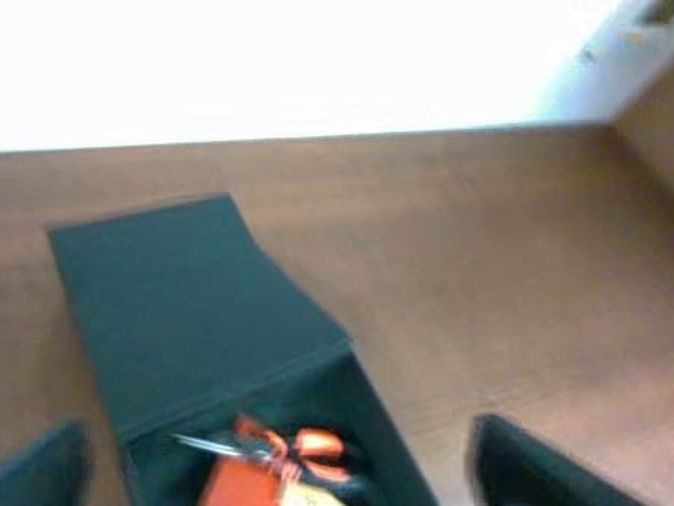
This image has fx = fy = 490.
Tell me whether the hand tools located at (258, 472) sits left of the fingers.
Yep
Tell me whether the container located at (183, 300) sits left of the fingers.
Yep
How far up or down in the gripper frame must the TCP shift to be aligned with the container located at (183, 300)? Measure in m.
down by 0.154
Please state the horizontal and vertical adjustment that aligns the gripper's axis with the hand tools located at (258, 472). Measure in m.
left by 0.019, down by 0.243
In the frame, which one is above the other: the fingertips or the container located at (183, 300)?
The container located at (183, 300)
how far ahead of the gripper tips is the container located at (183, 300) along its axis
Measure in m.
0.328
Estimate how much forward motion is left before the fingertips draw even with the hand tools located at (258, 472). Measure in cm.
20.6
